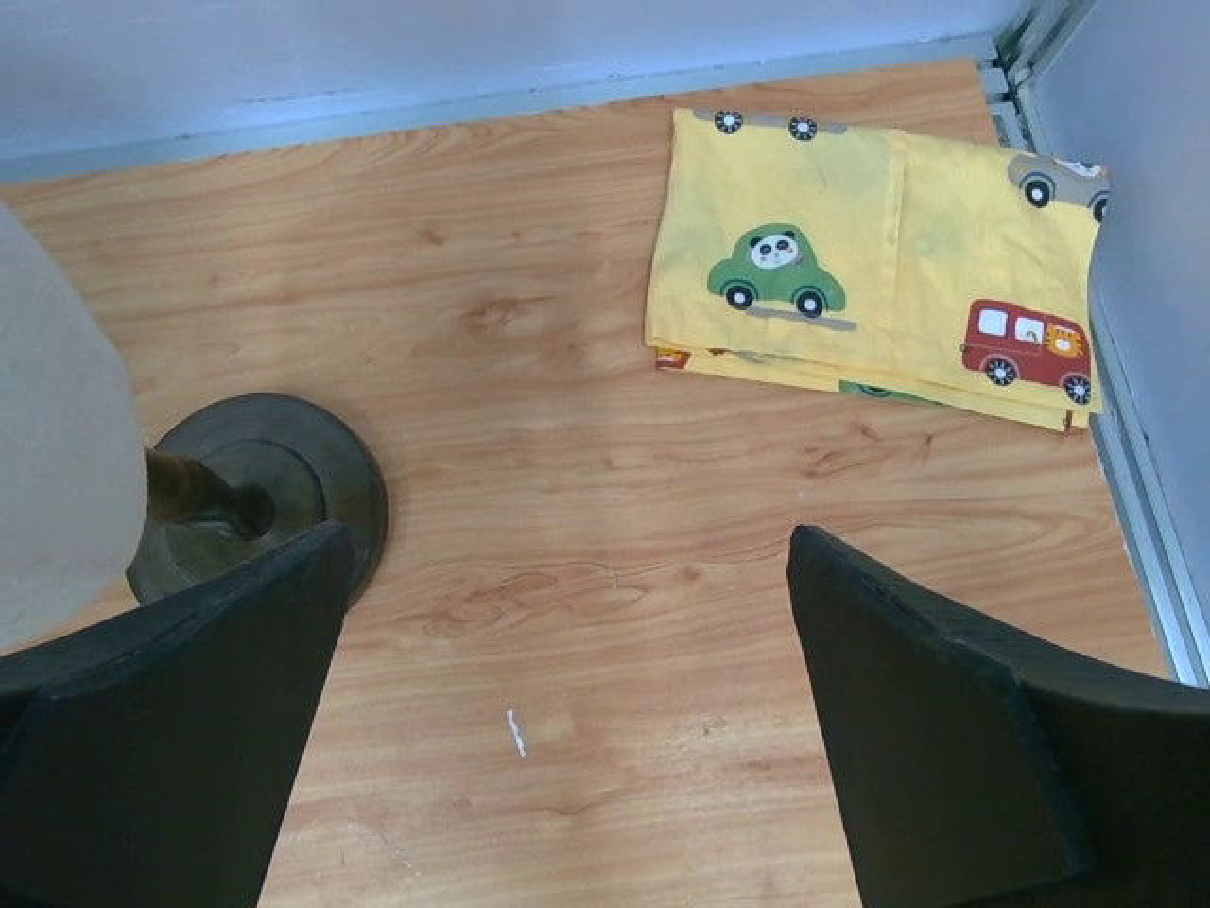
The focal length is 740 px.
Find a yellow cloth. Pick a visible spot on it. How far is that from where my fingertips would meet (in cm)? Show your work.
Where the fingertips would meet: pixel (567, 546), depth ≈ 14.9 cm
Yellow cloth: pixel (834, 256), depth ≈ 47.8 cm
Forward = object depth - fingertip depth = 47.8 - 14.9 = 32.9 cm
Right of the fingertips ≈ 16.0 cm
Down from the fingertips ≈ -14.5 cm
Straight-line distance = sqrt(forward^2 + right^2 + down^2) = sqrt(32.9^2 + 16.0^2 + (-14.5)^2) = 39.4 cm
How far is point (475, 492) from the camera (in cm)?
45.4
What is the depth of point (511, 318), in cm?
48.3
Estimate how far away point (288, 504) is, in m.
0.427
